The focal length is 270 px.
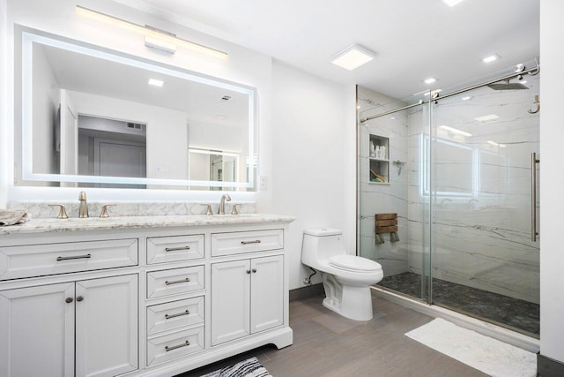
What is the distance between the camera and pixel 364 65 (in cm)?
264

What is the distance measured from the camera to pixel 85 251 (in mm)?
1255

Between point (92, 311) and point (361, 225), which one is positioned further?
point (361, 225)

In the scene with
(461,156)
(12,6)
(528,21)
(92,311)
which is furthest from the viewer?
(461,156)

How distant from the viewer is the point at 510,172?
236 centimetres

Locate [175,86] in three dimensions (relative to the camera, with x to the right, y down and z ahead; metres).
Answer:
(-0.82, -0.79, 2.04)

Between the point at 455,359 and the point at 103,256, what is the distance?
2.17m

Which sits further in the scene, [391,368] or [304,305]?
[304,305]

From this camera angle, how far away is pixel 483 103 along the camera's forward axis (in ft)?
8.07

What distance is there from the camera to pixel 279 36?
2.18m

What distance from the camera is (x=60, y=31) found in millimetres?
1636

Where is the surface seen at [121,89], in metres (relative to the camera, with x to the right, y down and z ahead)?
(-1.12, -0.68, 1.84)

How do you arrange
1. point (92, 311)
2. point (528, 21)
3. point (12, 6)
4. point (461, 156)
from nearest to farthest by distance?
point (92, 311) < point (12, 6) < point (528, 21) < point (461, 156)

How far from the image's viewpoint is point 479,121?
8.34ft

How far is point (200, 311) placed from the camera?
5.00ft

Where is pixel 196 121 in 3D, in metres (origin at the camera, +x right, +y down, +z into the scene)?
(-0.70, -0.54, 2.15)

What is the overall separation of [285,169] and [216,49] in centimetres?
119

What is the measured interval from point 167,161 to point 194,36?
1003 mm

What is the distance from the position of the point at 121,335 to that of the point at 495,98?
3.29 metres

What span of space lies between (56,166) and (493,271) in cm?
367

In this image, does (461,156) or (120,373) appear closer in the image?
(120,373)

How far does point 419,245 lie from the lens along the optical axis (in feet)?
9.04

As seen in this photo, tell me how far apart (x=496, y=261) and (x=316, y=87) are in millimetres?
2476
